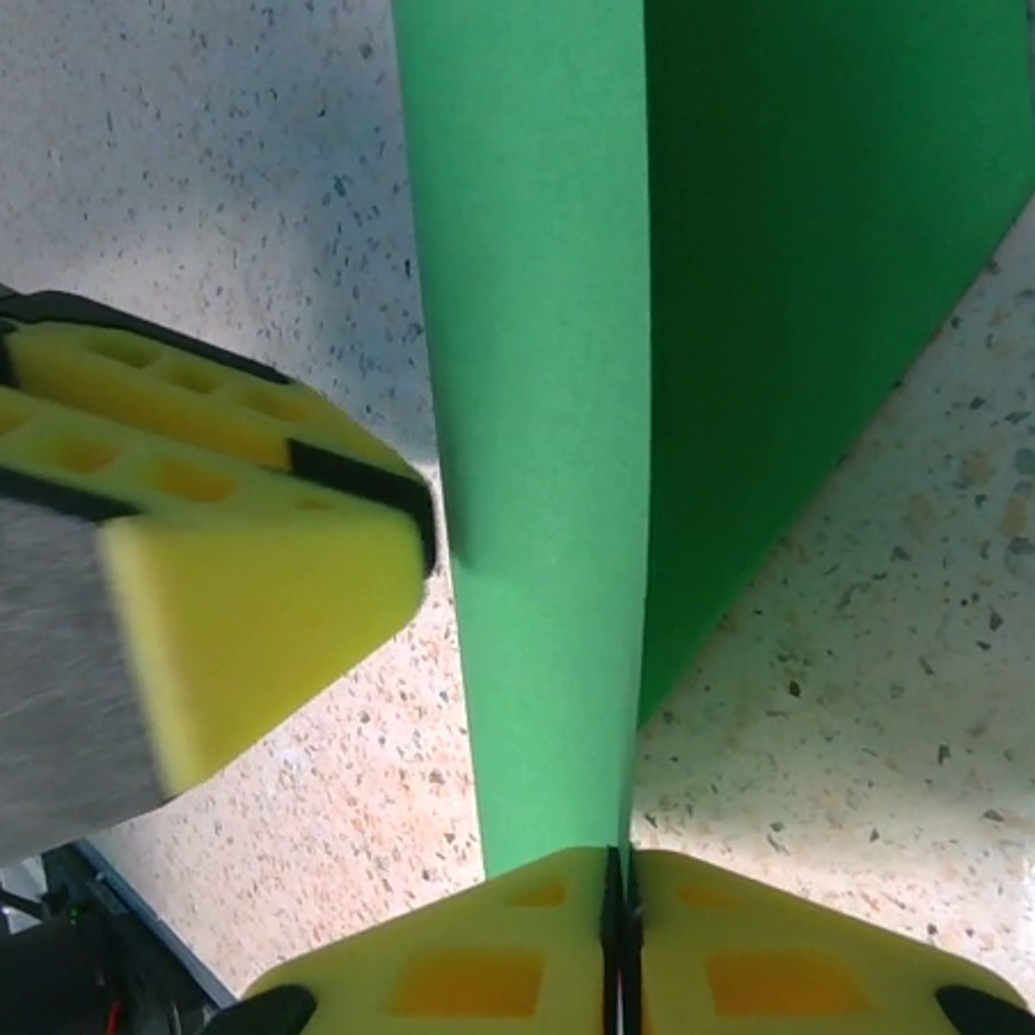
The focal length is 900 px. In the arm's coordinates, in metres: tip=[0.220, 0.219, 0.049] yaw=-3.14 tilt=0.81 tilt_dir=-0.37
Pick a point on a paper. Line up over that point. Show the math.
Paper: at (534, 346)
Where the gripper would land: (838, 766)
Offset right in the picture ~ -0.051 m
Offset up in the picture ~ 0.057 m
Picture right, in the arm's axes = (cos(yaw), sin(yaw)) = (cos(-3.14), sin(-3.14)) = (-1.000, -0.002)
Picture up, in the arm's axes = (-sin(yaw), cos(yaw)) = (0.002, -1.000)
Move = offset right * picture right + offset up * picture up = -0.051 * (-1.000, -0.002) + 0.057 * (0.002, -1.000) = (0.051, -0.057) m
Target = tip + move = (0.220, 0.219) + (0.051, -0.057) = (0.271, 0.162) m
Distance to move = sqrt(0.051**2 + (-0.057)**2) = 0.076 m
Lined up to begin with (within 0.02 m)? 0.076 >= 0.02, so no
